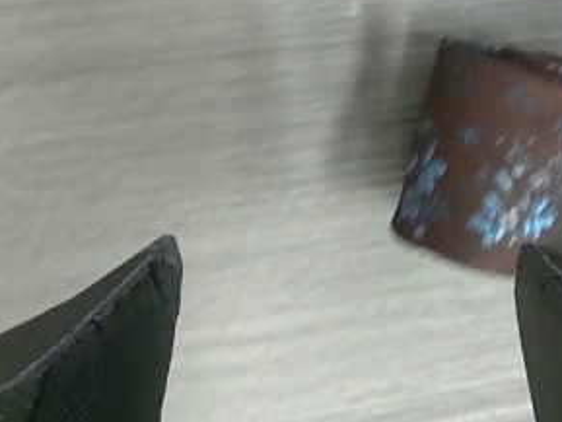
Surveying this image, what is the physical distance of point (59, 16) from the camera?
0.21m

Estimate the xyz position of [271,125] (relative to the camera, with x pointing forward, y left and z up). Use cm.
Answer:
(22.7, 0.2, 2.5)

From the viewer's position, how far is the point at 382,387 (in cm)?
25.9

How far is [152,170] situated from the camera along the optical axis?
227 mm

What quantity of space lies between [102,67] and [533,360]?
14.3 cm

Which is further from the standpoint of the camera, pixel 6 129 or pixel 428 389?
pixel 428 389

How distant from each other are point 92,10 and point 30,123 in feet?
0.12

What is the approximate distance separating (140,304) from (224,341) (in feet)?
0.42

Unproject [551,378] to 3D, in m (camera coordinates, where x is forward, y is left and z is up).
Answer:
(0.120, -0.043, -0.027)

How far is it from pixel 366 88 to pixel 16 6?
0.10 meters

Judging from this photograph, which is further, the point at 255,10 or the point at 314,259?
the point at 314,259

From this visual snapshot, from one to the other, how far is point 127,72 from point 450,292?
12.3cm

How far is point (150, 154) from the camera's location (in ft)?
0.74

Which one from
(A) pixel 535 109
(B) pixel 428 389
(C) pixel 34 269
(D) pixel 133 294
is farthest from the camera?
(B) pixel 428 389

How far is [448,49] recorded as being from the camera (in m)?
0.20

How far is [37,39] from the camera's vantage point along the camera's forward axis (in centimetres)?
21.2

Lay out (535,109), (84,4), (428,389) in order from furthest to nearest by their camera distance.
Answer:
(428,389) → (84,4) → (535,109)

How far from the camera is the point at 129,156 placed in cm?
22.5

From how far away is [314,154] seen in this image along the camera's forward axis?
0.23 metres

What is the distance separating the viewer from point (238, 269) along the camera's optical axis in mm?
240

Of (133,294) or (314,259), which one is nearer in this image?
(133,294)

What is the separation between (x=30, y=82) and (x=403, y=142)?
4.26 inches

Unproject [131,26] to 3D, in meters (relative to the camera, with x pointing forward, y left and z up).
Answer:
(0.214, 0.041, 0.051)
